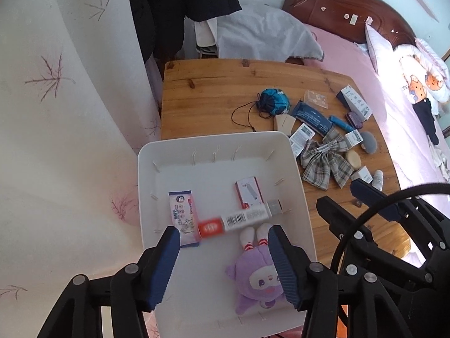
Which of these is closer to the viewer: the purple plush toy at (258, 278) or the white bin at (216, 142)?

The purple plush toy.

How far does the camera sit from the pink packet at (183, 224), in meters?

About 0.325 meters.

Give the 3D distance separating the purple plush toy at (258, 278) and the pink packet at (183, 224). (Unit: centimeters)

About 15.8 centimeters.

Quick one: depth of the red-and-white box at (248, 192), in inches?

About 14.1 inches.

